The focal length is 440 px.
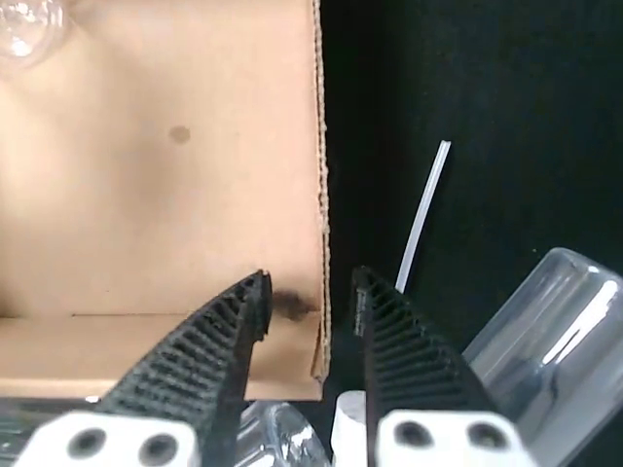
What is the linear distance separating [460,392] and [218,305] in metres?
0.061

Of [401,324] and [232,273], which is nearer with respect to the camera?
[401,324]

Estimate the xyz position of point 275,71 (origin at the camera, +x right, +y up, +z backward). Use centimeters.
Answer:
(-1.1, 5.5, -15.5)

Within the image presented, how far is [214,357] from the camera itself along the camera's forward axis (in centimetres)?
9.7

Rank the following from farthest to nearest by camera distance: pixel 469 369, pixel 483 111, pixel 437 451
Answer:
pixel 483 111
pixel 469 369
pixel 437 451

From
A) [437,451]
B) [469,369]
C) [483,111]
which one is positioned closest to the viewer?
[437,451]

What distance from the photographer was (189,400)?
0.086 meters

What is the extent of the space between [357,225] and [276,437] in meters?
0.086

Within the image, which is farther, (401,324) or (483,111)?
(483,111)

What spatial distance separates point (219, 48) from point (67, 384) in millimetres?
121

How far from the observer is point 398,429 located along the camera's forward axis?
7.7 centimetres

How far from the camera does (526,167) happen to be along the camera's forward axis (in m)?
0.153

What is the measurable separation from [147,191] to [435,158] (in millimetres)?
106

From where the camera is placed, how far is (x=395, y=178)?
0.158 metres

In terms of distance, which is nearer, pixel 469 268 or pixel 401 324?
pixel 401 324

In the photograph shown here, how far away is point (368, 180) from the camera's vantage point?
15.9 centimetres

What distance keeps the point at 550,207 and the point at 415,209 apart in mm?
46

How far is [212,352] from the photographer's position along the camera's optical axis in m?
0.099

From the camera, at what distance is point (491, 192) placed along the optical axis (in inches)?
6.11

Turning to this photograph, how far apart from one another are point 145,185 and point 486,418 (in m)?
0.137

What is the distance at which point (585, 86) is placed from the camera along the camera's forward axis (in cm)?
14.7

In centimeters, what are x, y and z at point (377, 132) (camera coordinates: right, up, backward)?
(2.5, 3.3, -15.6)

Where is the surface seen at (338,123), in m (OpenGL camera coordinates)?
(0.011, 0.037, -0.157)
